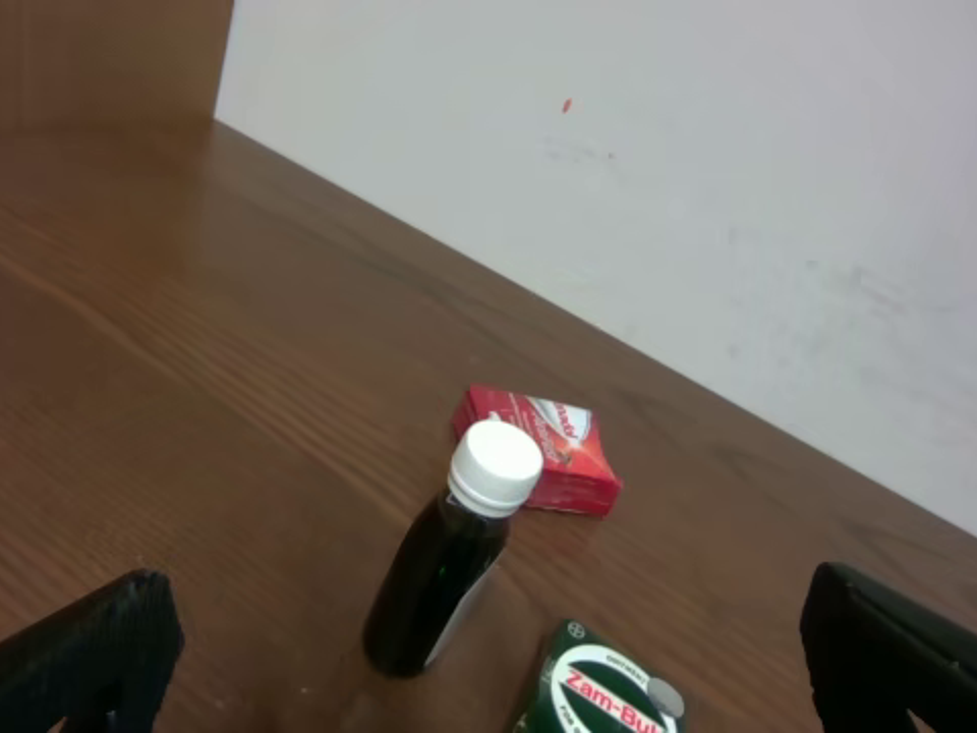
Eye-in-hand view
1. Distance between end-effector fingertips and the green Zam-Buk box @ (599,695) in metres?
0.200
2. Distance between end-effector fingertips and the red box @ (581,485) in metres?
0.289
3. Distance between end-effector fingertips and the dark bottle in metres?
0.136
4. Distance between end-effector fingertips and the white cap @ (495,471) in metres?
0.122
